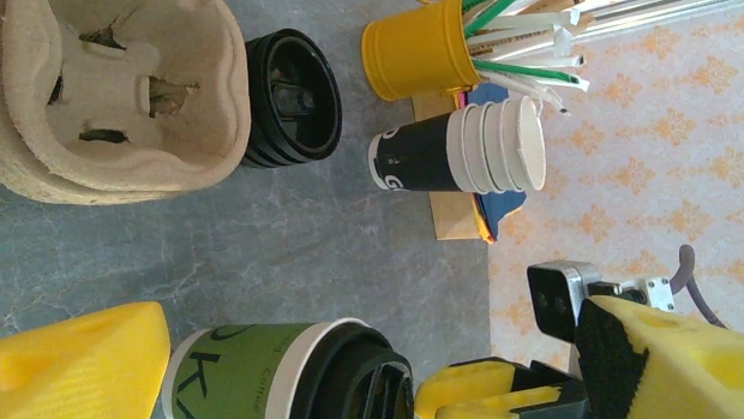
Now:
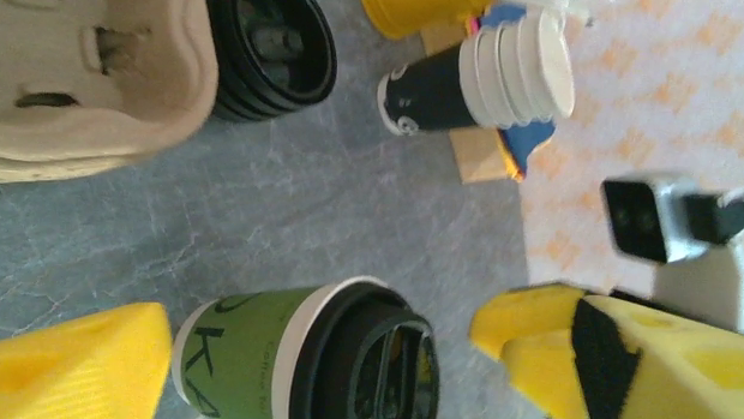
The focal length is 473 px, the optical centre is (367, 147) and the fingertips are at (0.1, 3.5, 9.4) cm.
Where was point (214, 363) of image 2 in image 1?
[208, 385]
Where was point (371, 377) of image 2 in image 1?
[358, 408]
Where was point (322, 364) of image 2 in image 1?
[319, 390]
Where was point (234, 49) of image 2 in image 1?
[260, 105]
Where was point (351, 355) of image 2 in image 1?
[345, 385]
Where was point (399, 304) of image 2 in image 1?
[384, 345]
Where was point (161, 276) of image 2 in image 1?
[163, 301]
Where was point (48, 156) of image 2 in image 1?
[117, 187]
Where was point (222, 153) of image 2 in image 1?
[229, 192]
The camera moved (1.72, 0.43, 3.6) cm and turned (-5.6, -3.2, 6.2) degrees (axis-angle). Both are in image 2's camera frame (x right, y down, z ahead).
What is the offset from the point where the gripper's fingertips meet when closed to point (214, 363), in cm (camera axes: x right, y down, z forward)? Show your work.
Same point in image 1: (208, 385)
Lens distortion: small
Corrected for the turn = (208, 385) rotated by (5.6, 3.2, -6.2) degrees = (266, 340)
Shift in x = 266 - 214 = 52 px
Pixels from centre = 266 - 367 = -101 px
Depth = (focal length × move right - pixels from centre × move ahead) / shift = (473 × 1.72 - (-101) × 3.6) / 52 = (813.56 - (-363.6)) / 52 = 1177.16 / 52 = 22.6 cm
Right of the camera = (x - centre x) × depth / focal length = (214 - 367) × 22.6 / 473 = -7.3 cm
Down from the camera = (y - centre y) × depth / focal length = (363 - 147) × 22.6 / 473 = 10.3 cm
From the fingertips = (right, down, depth) - fingertips = (-7.3, 10.3, 22.6) - (0.1, 3.5, 9.4) = (-7.4, 6.8, 13.2) cm
Between the fingers? no
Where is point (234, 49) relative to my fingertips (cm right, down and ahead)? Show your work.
Same point in image 1: (260, 105)
Lens distortion: small
Corrected for the turn = (260, 105) rotated by (5.6, 3.2, -6.2) degrees = (280, 69)
Shift in x = 280 - 234 = 46 px
Pixels from centre = 280 - 367 = -87 px
Depth = (focal length × move right - pixels from centre × move ahead) / shift = (473 × 1.72 - (-87) × 3.6) / 46 = (813.56 - (-313.2)) / 46 = 1126.76 / 46 = 24.5 cm
Right of the camera = (x - centre x) × depth / focal length = (234 - 367) × 24.5 / 473 = -6.9 cm
Down from the camera = (y - centre y) × depth / focal length = (49 - 147) × 24.5 / 473 = -5.1 cm
From the fingertips = (right, down, depth) - fingertips = (-6.9, -5.1, 24.5) - (0.1, 3.5, 9.4) = (-7.0, -8.6, 15.1) cm
Between the fingers? no
